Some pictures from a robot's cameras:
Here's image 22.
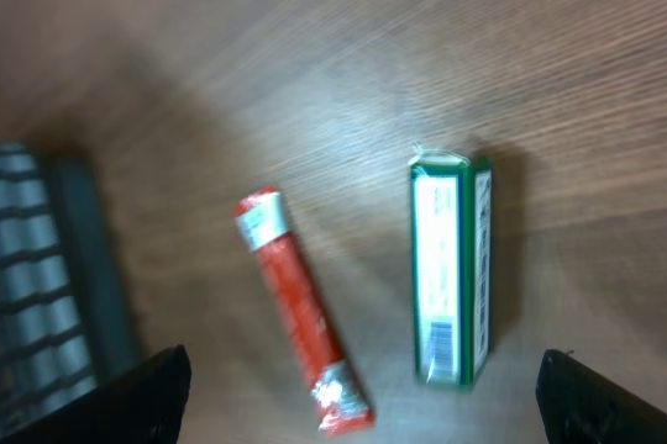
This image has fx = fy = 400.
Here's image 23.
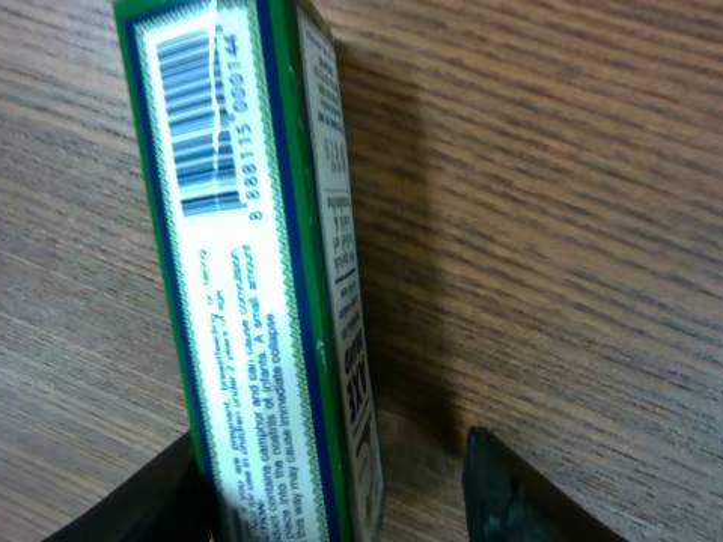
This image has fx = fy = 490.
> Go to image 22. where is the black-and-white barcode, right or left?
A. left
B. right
B
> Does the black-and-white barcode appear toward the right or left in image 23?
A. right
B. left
B
